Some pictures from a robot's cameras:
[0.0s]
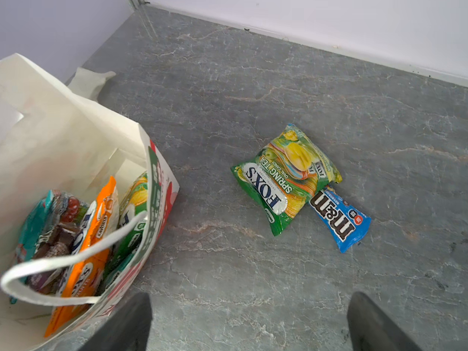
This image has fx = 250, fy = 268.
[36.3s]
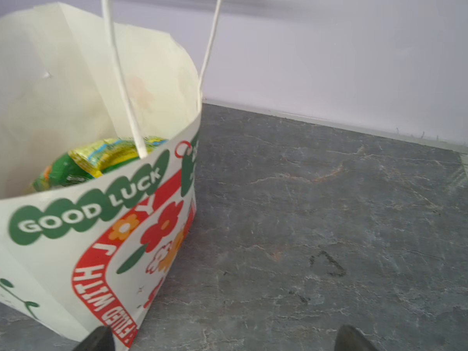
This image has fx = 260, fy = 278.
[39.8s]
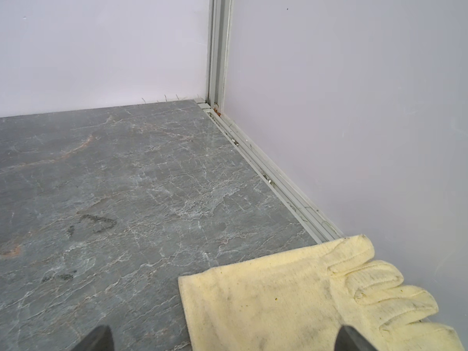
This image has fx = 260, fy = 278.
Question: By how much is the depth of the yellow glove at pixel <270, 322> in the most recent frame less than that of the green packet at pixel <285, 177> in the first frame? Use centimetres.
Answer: 16cm

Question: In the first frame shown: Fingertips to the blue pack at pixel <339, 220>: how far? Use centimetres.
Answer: 30cm

